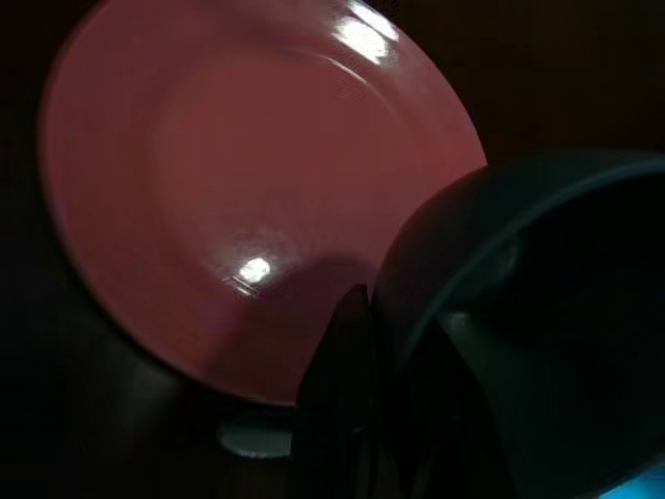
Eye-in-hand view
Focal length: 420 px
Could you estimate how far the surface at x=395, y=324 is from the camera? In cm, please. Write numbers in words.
seven centimetres
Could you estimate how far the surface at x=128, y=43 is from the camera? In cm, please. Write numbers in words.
sixteen centimetres
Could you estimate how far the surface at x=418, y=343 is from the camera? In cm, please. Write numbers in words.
seven centimetres
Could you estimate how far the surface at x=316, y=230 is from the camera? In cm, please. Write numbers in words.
eighteen centimetres
